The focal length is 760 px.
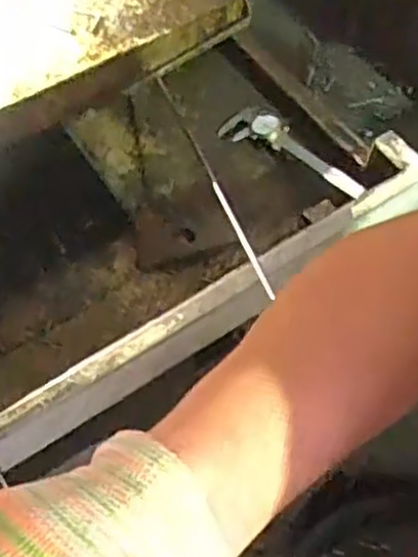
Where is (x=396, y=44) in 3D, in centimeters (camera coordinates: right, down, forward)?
(46.3, -58.1, 187.1)

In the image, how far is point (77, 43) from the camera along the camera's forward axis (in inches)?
31.72

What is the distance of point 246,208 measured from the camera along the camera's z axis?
996mm

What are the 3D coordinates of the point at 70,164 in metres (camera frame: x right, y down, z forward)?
(-0.185, -0.153, 0.990)

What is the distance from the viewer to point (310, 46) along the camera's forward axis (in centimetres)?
187.7

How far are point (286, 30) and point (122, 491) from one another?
5.820 feet

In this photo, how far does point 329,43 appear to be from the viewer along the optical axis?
1.877 meters

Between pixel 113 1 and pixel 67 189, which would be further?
pixel 67 189

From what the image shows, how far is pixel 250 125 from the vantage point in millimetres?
1009

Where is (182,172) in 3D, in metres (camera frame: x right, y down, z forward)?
(-0.035, -0.141, 0.995)

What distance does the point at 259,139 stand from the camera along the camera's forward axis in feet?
3.252

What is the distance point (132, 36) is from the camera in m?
0.807

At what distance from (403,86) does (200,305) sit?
1369 millimetres

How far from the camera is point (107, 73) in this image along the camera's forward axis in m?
0.805

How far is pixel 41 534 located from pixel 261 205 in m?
0.786

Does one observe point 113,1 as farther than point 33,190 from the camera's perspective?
No

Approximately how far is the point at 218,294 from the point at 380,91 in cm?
132.4

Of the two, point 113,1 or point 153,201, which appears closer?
point 113,1

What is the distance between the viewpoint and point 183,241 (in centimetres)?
95.3

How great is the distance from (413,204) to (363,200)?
0.054 meters

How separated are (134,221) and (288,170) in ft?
0.676
